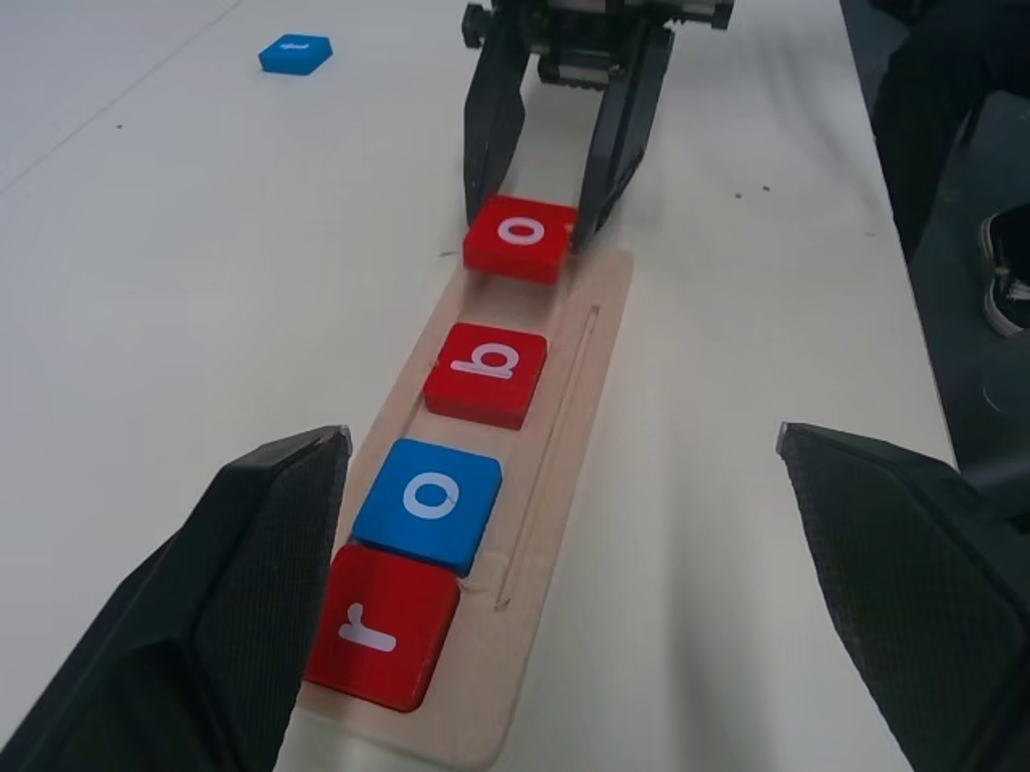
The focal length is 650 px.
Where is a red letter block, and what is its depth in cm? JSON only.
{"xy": [485, 377], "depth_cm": 18.1}
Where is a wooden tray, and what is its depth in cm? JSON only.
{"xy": [459, 724], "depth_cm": 12.7}
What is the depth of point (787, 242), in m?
0.230
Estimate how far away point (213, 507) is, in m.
0.072
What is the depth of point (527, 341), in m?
0.189
